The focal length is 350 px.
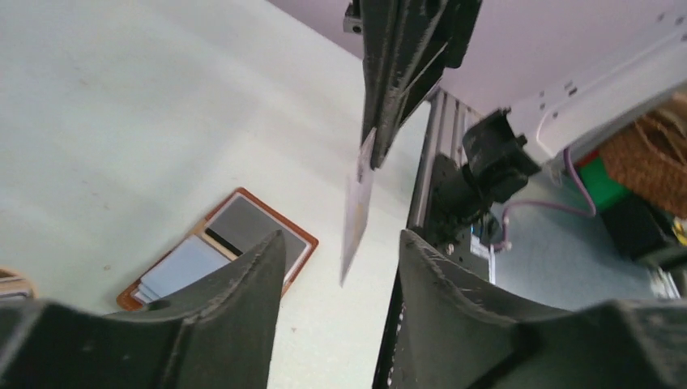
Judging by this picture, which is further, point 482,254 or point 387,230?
point 482,254

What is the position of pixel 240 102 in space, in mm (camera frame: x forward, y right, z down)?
(448, -136, -120)

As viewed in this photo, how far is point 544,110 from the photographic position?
1.192 ft

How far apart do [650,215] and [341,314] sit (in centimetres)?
62.6

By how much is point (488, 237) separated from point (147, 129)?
0.461 metres

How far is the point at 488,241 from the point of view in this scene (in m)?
0.500

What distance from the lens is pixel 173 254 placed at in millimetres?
293

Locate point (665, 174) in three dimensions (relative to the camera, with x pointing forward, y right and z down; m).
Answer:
(0.595, 0.552, -0.036)

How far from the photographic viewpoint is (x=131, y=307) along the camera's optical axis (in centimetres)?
26.1

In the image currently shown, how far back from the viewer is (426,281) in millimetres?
93

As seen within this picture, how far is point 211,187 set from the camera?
0.359 m

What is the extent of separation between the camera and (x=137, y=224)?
1.006ft

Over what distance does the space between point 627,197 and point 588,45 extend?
299mm

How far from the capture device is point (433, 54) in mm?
191

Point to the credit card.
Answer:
(356, 202)

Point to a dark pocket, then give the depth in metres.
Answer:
(244, 227), 0.339 metres

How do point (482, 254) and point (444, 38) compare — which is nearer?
point (444, 38)

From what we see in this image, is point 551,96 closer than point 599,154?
Yes

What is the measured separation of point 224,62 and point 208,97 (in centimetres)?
7.8
